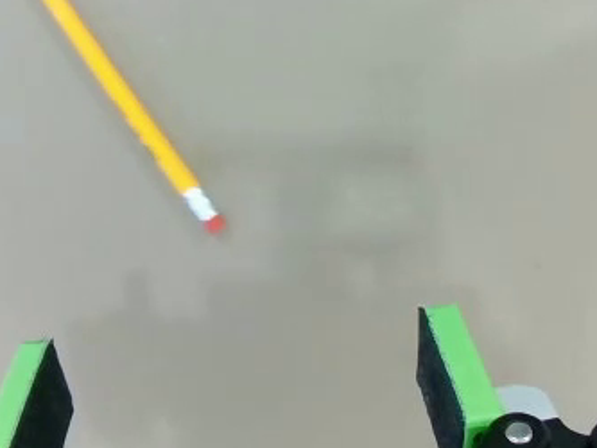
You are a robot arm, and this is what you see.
**Depth to pixel (325, 266), please. Roughly is fine.**
0.25 m

**Give the depth of pixel (332, 316) relative to the camera. Roughly is fine.**
0.25 m

**Camera distance of pixel (216, 51)? Roughly is fine.**
0.25 m

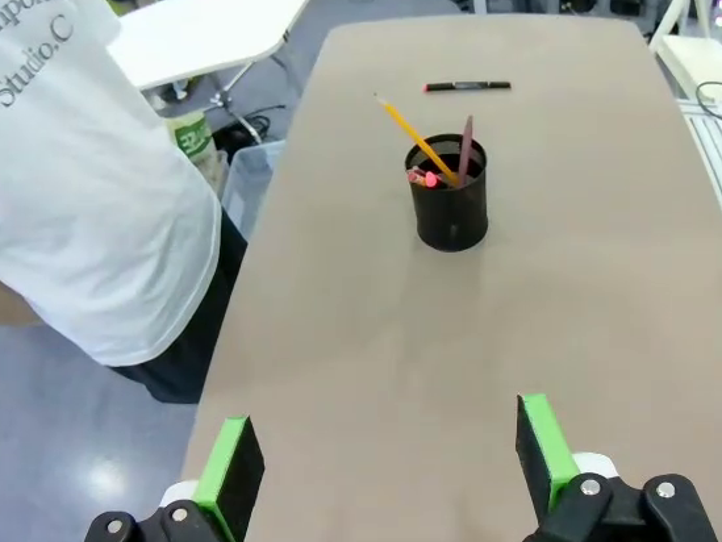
**Depth to pixel (539, 24), please. Roughly is fine.**
0.75 m

**Give the depth of pixel (705, 388) relative to the camera. Roughly is fine.**
0.37 m

**Camera distance of pixel (627, 105)? Roughly is fine.**
0.60 m

